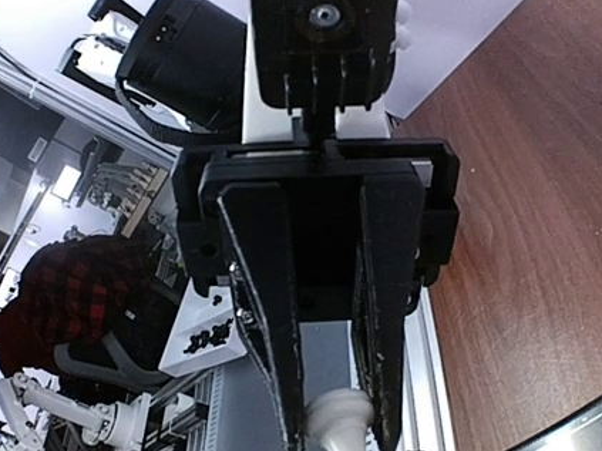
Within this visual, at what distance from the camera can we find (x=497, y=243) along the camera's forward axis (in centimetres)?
45.8

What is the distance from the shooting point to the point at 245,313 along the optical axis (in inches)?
6.57

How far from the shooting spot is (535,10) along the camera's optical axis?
1.813 ft

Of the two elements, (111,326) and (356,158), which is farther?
(111,326)

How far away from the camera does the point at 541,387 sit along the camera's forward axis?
342 millimetres

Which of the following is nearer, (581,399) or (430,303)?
(581,399)

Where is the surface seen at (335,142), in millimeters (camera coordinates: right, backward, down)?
(12, -166, -29)

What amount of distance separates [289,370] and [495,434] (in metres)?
0.32

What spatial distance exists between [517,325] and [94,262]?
128.2 centimetres

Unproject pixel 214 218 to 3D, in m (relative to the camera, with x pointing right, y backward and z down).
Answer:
(-0.028, -0.157, -0.002)

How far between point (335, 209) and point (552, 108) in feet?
1.39

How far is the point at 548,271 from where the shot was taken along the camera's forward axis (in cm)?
39.0

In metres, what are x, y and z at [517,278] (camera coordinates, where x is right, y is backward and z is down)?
(0.201, -0.418, 0.049)

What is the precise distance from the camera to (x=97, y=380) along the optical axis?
1370 mm

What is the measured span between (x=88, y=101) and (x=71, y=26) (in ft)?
0.46

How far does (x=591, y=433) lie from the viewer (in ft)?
0.89

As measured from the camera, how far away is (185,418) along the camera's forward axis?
0.83 metres

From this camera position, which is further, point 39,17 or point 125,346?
point 125,346

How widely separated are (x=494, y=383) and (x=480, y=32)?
1.674ft

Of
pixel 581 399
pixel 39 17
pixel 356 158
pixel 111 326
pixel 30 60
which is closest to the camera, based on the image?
pixel 356 158

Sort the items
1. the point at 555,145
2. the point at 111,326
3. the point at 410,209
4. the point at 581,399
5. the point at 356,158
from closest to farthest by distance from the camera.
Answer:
the point at 410,209 → the point at 356,158 → the point at 581,399 → the point at 555,145 → the point at 111,326

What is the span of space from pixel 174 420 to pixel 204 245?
81.8 cm

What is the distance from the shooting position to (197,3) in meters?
0.20
